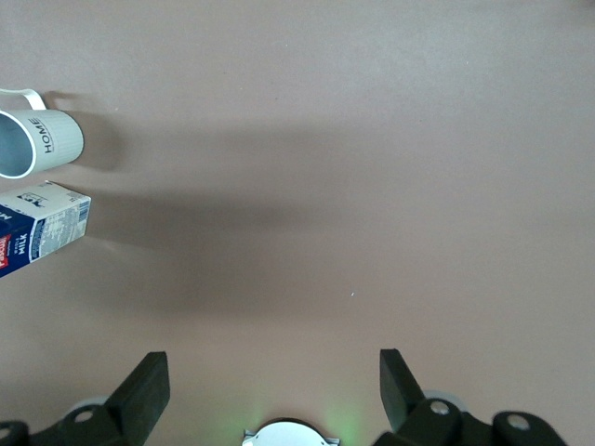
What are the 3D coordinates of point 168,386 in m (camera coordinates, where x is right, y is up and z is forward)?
(-0.055, -0.068, 0.150)

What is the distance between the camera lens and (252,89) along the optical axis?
0.476 metres

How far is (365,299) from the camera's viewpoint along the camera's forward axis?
56.7 centimetres

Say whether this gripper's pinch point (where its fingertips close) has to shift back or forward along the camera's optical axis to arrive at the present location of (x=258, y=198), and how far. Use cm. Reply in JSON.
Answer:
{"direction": "forward", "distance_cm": 36.4}

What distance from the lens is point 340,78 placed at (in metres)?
0.460

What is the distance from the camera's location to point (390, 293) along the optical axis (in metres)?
0.559

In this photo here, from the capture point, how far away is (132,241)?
0.575 m

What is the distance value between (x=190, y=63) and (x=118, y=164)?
18.6cm

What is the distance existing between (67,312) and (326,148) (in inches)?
21.49

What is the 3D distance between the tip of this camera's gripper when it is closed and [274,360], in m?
0.499

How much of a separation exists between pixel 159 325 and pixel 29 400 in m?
0.371

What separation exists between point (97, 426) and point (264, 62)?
1.478 ft

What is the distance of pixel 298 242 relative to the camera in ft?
1.791

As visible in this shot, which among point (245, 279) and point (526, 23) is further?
point (245, 279)

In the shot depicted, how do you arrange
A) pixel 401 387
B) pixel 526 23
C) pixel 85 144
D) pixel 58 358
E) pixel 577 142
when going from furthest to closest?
pixel 58 358 > pixel 85 144 > pixel 577 142 > pixel 526 23 > pixel 401 387

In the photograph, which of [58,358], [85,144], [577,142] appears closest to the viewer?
[577,142]

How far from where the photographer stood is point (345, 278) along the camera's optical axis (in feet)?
1.830

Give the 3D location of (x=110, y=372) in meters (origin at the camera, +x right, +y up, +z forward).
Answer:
(-0.362, -0.282, 0.681)

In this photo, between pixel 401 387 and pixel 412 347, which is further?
pixel 412 347

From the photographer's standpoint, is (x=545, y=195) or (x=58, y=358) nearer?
(x=545, y=195)

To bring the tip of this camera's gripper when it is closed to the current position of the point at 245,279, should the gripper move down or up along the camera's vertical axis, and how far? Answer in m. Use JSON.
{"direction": "down", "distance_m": 0.028}

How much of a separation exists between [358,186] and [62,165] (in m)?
0.446

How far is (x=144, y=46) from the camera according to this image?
0.471 m

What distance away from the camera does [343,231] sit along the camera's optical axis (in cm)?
53.2

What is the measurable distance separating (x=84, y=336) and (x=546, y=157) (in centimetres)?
80.1

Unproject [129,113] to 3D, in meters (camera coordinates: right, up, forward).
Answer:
(-0.240, 0.156, 0.504)

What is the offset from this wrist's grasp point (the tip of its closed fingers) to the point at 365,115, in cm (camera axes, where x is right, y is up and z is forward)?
(9.8, 20.3, 30.8)
